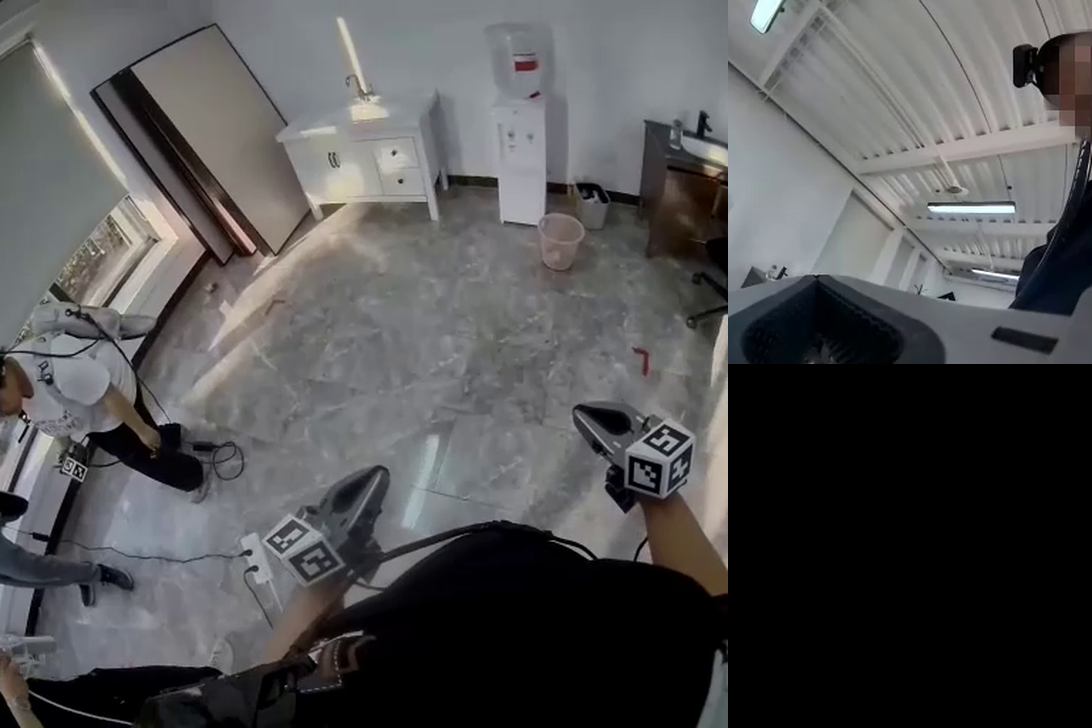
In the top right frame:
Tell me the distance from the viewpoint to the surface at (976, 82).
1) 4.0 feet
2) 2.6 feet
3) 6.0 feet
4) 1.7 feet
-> 3)
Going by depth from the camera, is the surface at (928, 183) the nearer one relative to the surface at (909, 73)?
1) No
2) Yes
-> 1)
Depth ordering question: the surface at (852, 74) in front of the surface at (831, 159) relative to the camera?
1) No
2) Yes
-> 2)
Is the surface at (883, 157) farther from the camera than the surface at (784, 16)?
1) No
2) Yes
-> 2)
